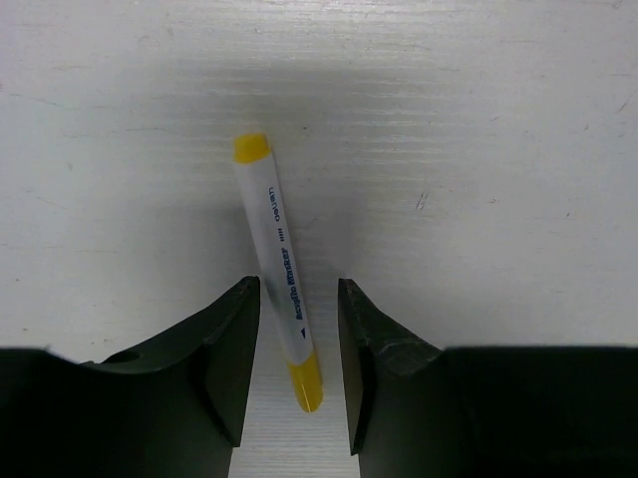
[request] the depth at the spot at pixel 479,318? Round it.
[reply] 16 centimetres
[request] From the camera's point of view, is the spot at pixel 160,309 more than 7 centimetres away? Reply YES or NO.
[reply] YES
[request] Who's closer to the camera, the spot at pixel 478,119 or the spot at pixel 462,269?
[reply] the spot at pixel 478,119
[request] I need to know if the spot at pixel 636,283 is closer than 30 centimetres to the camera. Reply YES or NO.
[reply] YES
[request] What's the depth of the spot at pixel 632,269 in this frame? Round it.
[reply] 15 centimetres
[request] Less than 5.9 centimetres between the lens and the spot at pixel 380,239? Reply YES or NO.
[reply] NO
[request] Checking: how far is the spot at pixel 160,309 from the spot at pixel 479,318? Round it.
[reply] 13 centimetres
